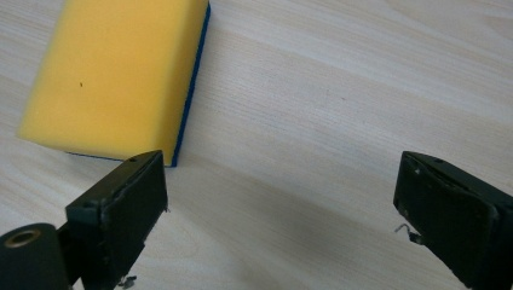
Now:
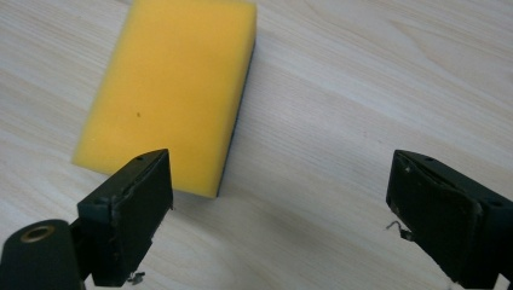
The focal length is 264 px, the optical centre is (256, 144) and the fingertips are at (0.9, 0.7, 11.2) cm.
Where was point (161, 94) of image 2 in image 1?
[103, 63]
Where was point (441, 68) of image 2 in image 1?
[407, 17]
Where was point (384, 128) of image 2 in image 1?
[347, 84]
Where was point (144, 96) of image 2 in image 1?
[86, 66]
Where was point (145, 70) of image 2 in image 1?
[87, 41]
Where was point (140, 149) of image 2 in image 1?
[86, 118]
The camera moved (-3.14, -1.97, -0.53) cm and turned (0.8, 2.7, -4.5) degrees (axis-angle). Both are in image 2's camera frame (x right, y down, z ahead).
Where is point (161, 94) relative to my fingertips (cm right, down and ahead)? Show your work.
In image 1: (103, 63)
Lens distortion: small
With the camera's turn undone = (103, 63) rotated by (-0.8, -2.7, 4.5) degrees = (94, 52)
Shift in x = 94 − 161 = -67 px
Pixels from centre = 94 − 256 = -162 px
Depth = (focal length × move right − pixels from centre × move ahead) ÷ shift = (264 × (-3.14) − (-162) × (-0.53)) ÷ (-67) = (-828.96 − 85.86) ÷ (-67) = -914.82 ÷ (-67) = 13.7 cm
Right of the camera = (x − centre x) × depth ÷ focal length = (161 − 256) × 13.7 ÷ 264 = -4.9 cm
Down from the camera = (y − centre y) × depth ÷ focal length = (94 − 144) × 13.7 ÷ 264 = -2.6 cm
Offset = (right, down, depth) − fingertips = (-4.9, -2.6, 13.7) − (0.9, 0.7, 11.2) = (-5.8, -3.3, 2.5) cm
Between the fingers? no
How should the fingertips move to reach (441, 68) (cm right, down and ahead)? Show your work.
In image 1: (407, 17)
Lens distortion: small
With the camera's turn undone = (407, 17) rotated by (-0.8, -2.7, 4.5) degrees = (399, 36)
Shift in x = 399 − 441 = -42 px
Pixels from centre = 399 − 256 = 143 px
Depth = (focal length × move right − pixels from centre × move ahead) ÷ shift = (264 × (-3.14) − 143 × (-0.53)) ÷ (-42) = (-828.96 − (-75.79)) ÷ (-42) = -753.17 ÷ (-42) = 17.9 cm
Right of the camera ≈ 12.7 cm
Down from the camera ≈ -5.3 cm
Offset = (right, down, depth) − fingertips = (12.7, -5.3, 17.9) − (0.9, 0.7, 11.2) = (11.8, -6.0, 6.7) cm
Between the fingers? no
